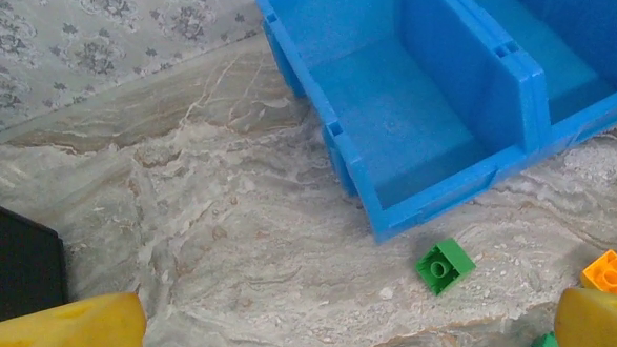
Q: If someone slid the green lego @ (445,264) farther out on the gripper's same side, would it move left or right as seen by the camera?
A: right
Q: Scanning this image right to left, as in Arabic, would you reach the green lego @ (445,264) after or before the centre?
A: before
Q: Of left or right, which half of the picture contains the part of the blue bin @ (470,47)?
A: right
